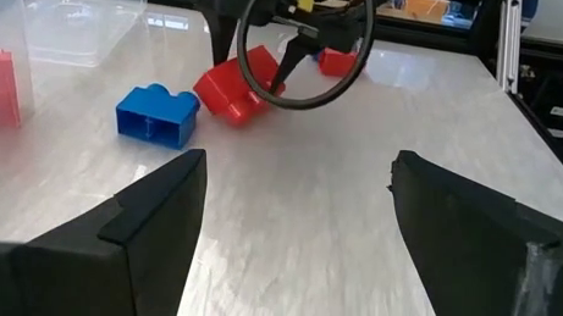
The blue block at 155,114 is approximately 6.9 cm in width.
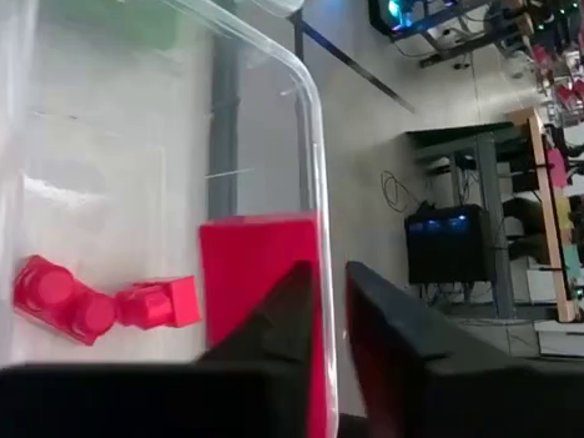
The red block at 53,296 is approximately 3.4 cm in width.
